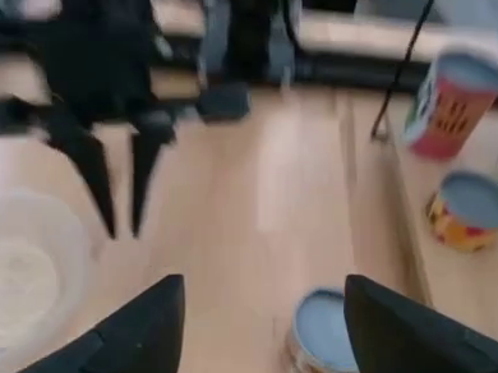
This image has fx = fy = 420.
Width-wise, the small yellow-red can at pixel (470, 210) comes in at 2.2 inches.
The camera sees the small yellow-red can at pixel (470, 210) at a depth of 13.2 inches.
